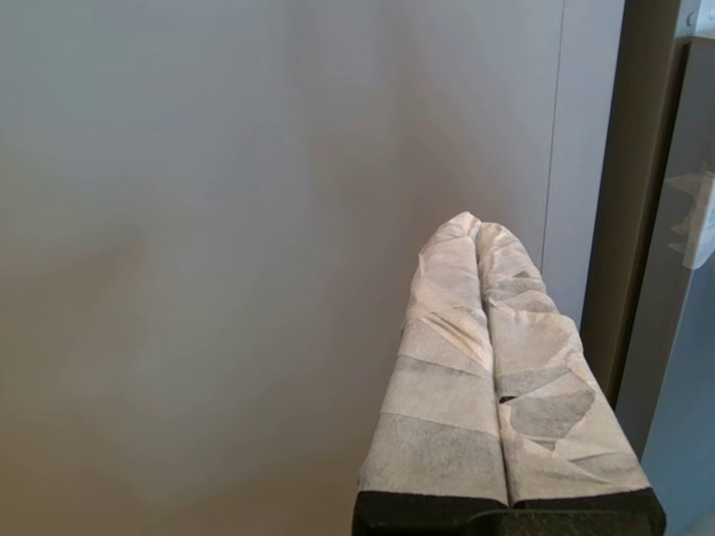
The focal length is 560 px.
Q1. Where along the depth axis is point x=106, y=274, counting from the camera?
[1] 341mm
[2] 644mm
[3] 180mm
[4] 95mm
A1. 1

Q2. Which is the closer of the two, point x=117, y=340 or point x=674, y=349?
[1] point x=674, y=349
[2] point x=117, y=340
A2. 2

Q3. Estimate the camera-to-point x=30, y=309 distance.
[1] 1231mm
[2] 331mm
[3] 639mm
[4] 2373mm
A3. 2

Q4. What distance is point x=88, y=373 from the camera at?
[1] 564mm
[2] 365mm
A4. 2

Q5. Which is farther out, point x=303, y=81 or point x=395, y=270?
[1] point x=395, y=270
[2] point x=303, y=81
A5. 1

